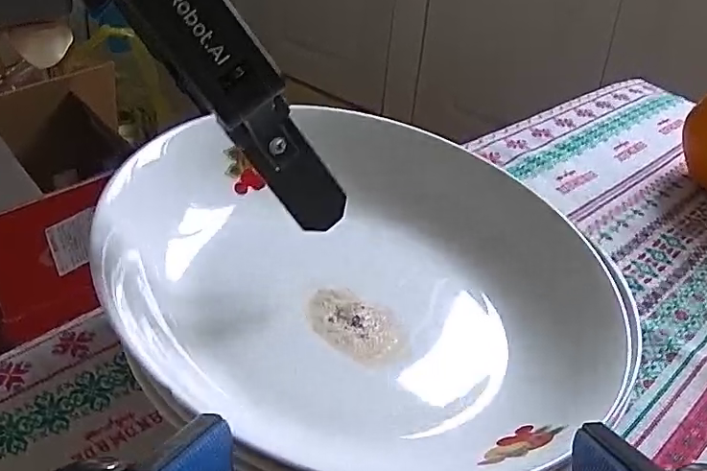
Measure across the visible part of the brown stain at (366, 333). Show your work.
Actual size ≈ 3.8 cm
Opposite edges: (309, 304), (402, 351)
Size in pixels = √((402 − 309)² + (351 − 304)²) = 104 px
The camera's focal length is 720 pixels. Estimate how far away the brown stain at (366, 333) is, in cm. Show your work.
Depth = focal length × actual size / size in pixels = 720 × 3.8 / 104 = 26.3 cm
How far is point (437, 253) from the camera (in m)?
0.29
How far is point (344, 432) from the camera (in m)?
0.21
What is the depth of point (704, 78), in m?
1.02
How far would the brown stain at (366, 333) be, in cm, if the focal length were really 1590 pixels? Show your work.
Depth = focal length × actual size / size in pixels = 1590 × 3.8 / 104 = 58.1 cm
